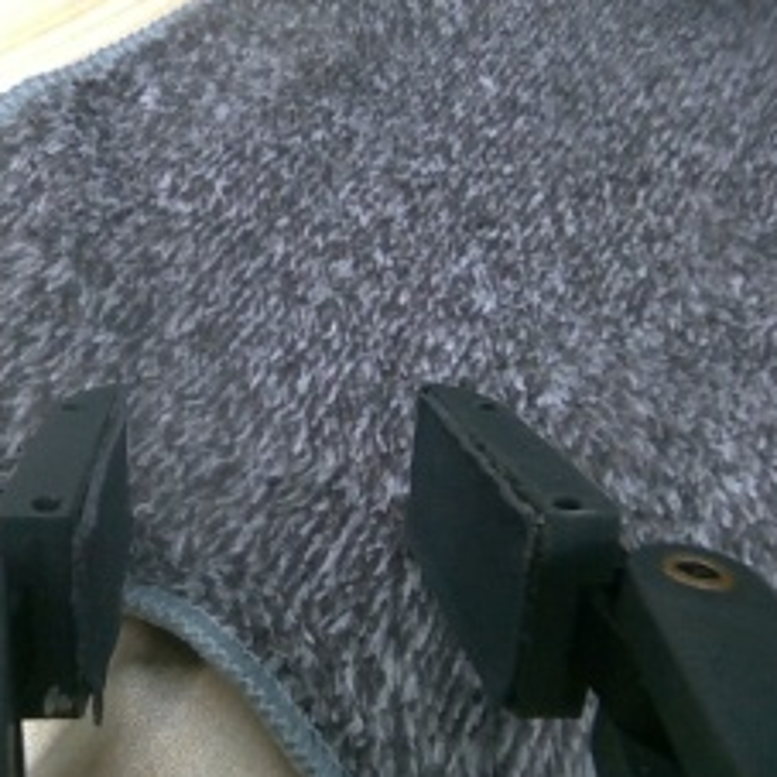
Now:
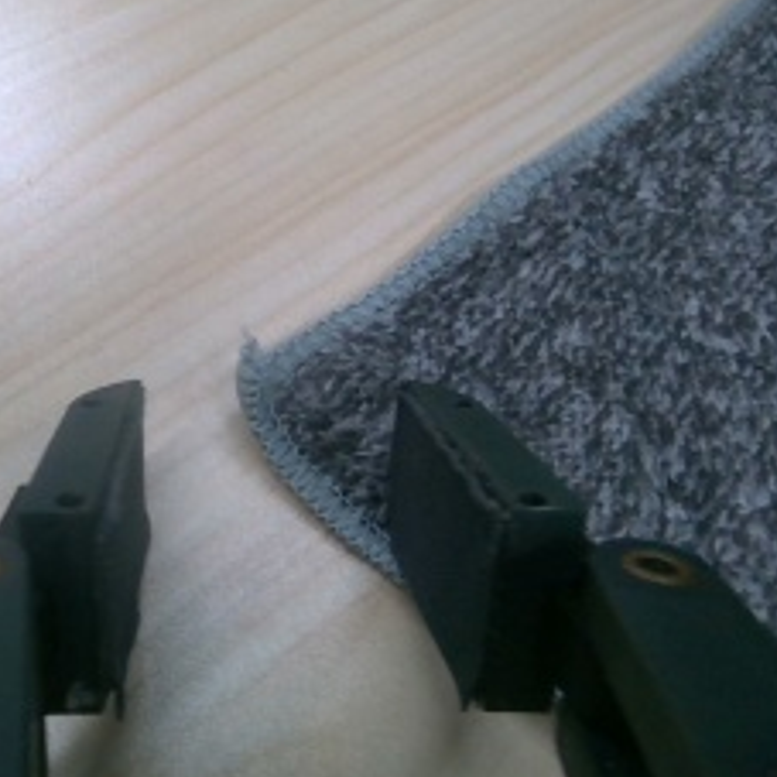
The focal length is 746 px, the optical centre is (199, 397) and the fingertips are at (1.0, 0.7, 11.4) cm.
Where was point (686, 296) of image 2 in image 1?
[162, 173]
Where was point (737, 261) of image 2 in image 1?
[211, 142]
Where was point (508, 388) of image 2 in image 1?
out of view
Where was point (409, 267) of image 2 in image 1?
out of view
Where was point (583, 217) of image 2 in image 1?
[72, 114]
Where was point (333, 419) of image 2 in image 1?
out of view
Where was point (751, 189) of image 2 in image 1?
[238, 88]
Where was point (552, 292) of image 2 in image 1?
[32, 175]
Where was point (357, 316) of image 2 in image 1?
out of view
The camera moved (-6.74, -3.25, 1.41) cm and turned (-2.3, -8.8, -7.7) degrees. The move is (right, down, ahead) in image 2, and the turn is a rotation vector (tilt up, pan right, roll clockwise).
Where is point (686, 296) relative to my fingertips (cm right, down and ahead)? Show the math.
Match in image 1: (162, 173)
Lens distortion: small
Corrected for the turn = (162, 173) rotated by (2.3, 8.8, 7.7) degrees = (310, 143)
Shift in x = 310 - 686 = -376 px
Pixels from centre = 310 - 199 = 111 px
Depth = (focal length · move right - pixels from centre · move ahead) / shift = (746 · (-6.74) - 111 · 1.41) / (-376) = (-5028.04 - 156.51) / (-376) = -5184.55 / (-376) = 13.8 cm
Right of the camera = (x - centre x) · depth / focal length = (686 - 199) · 13.8 / 746 = 9.0 cm
Down from the camera = (y - centre y) · depth / focal length = (296 - 397) · 13.8 / 746 = -1.9 cm
Offset = (right, down, depth) - fingertips = (9.0, -1.9, 13.8) - (1.0, 0.7, 11.4) = (8.0, -2.6, 2.4) cm
Between the fingers? no
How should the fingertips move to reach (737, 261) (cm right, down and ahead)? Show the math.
Match in image 1: (211, 142)
Lens distortion: small
Corrected for the turn = (211, 142) rotated by (2.3, 8.8, 7.7) degrees = (365, 115)
Shift in x = 365 - 737 = -372 px
Pixels from centre = 365 - 199 = 166 px
Depth = (focal length · move right - pixels from centre · move ahead) / shift = (746 · (-6.74) - 166 · 1.41) / (-372) = (-5028.04 - 234.06) / (-372) = -5262.1 / (-372) = 14.1 cm
Right of the camera = (x - centre x) · depth / focal length = (737 - 199) · 14.1 / 746 = 10.2 cm
Down from the camera = (y - centre y) · depth / focal length = (261 - 397) · 14.1 / 746 = -2.6 cm
Offset = (right, down, depth) - fingertips = (10.2, -2.6, 14.1) - (1.0, 0.7, 11.4) = (9.2, -3.3, 2.7) cm
Between the fingers? no
